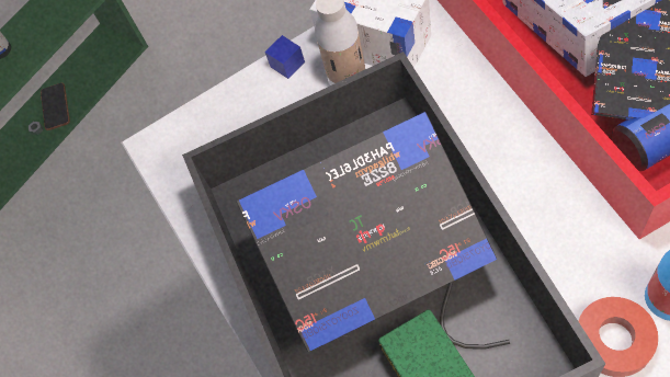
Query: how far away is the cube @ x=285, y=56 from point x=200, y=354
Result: Roughly 1.06 meters.
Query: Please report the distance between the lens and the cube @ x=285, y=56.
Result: Roughly 0.93 meters.
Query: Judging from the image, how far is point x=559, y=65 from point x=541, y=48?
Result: Roughly 0.03 meters.
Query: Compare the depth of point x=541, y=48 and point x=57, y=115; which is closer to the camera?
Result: Point x=541, y=48.
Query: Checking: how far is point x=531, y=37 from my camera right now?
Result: Roughly 0.92 meters.
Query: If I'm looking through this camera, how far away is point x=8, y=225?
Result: Roughly 2.06 meters.
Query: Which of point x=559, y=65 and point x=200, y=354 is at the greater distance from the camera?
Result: Point x=200, y=354.
